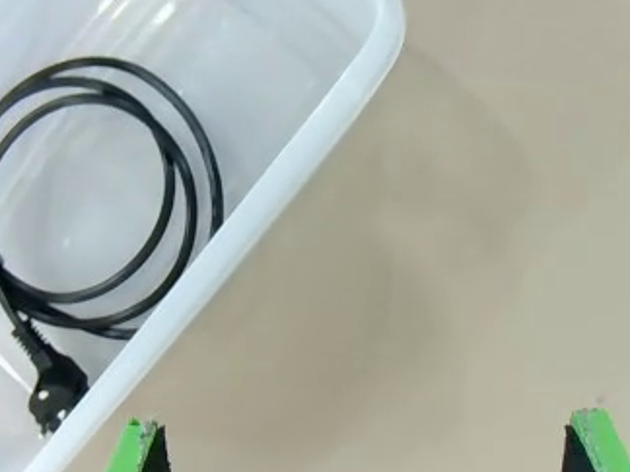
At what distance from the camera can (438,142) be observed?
0.387 metres

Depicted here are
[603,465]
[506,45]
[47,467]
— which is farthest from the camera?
[506,45]

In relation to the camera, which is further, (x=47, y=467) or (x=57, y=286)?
(x=57, y=286)

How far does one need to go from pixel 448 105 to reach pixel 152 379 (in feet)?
0.787

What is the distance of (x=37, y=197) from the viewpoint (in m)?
0.429

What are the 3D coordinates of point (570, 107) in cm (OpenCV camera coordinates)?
(14.2, -7.3, 37.2)

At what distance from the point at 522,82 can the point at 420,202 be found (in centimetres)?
8.9

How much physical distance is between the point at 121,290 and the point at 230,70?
0.145 metres

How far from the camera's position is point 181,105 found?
1.281 feet

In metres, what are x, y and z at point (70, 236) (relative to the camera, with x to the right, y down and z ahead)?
(-0.153, 0.000, 0.424)

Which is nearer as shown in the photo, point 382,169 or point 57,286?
point 382,169

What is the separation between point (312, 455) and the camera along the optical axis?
1.304ft

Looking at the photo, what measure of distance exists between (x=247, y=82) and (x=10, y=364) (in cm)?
23.5

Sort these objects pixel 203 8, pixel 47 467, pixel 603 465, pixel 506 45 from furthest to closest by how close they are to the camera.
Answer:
1. pixel 203 8
2. pixel 506 45
3. pixel 47 467
4. pixel 603 465

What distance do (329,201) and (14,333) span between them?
7.90 inches

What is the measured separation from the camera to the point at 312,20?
0.396 meters

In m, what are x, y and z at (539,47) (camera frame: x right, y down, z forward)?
(0.126, -0.108, 0.376)

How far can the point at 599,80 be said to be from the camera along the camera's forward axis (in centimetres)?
36.9

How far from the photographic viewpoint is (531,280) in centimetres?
37.5

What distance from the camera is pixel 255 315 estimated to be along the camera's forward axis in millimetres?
406

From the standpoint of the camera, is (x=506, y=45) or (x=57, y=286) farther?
(x=57, y=286)

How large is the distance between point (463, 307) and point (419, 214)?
0.189ft

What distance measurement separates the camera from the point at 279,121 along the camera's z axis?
0.399 metres
